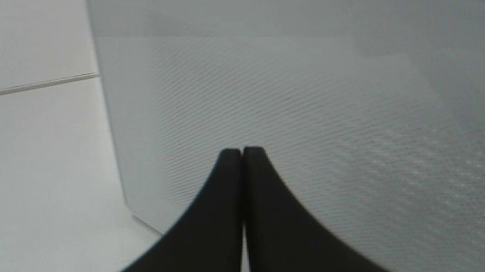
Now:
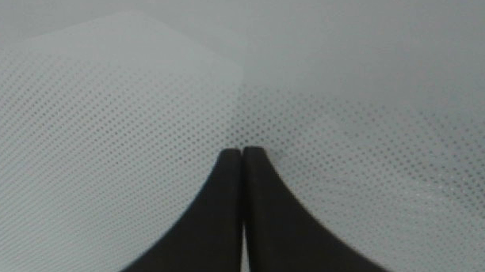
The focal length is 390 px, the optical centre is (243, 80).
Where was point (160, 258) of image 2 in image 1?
on the gripper
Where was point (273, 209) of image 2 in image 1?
on the gripper
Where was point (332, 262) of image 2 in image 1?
on the gripper
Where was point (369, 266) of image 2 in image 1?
on the gripper
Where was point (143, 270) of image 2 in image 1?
on the gripper
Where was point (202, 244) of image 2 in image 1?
on the gripper
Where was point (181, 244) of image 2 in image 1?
on the gripper
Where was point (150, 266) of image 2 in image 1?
on the gripper
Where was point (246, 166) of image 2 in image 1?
on the gripper
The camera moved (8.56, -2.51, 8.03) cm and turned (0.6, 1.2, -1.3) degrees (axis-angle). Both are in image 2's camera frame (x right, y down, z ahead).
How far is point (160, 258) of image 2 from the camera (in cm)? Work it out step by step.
Same point in image 1: it moves with the camera, so can't triangulate
Estimated depth ≈ 6.8 cm
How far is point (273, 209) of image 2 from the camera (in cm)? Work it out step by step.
Same point in image 1: it moves with the camera, so can't triangulate
Estimated depth ≈ 8.2 cm
